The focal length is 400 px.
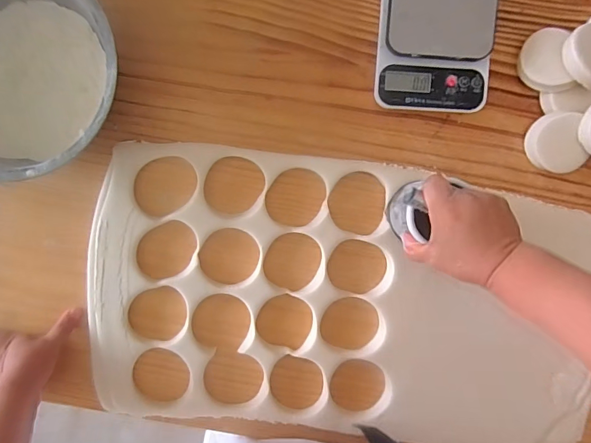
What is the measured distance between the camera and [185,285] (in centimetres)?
48.6

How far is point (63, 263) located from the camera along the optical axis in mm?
496

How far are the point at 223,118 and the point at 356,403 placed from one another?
401 millimetres

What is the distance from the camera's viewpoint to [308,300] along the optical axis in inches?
19.80

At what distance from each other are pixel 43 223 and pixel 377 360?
1.500ft

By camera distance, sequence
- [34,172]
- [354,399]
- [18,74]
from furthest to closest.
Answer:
[354,399] → [18,74] → [34,172]

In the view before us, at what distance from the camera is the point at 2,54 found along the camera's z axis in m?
0.432

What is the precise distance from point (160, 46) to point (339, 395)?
490mm

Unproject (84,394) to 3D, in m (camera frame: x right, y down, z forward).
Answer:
(-0.293, 0.240, 0.524)

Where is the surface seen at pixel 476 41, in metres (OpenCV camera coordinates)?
(0.205, -0.208, 0.488)

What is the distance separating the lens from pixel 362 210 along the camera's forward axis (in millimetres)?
519

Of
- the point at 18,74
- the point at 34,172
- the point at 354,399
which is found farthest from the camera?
the point at 354,399

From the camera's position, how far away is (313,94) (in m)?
0.492

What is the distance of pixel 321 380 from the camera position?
1.736 feet

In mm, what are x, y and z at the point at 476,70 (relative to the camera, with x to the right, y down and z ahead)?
(212, -180, 504)

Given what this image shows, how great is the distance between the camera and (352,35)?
1.623ft

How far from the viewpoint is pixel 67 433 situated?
4.373 ft

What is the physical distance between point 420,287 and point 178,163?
1.097 feet

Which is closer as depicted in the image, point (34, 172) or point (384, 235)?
point (34, 172)

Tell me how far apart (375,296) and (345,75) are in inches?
10.86

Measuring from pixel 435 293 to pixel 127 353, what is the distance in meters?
0.392

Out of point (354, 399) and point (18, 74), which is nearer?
point (18, 74)

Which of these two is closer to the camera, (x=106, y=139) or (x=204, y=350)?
(x=106, y=139)
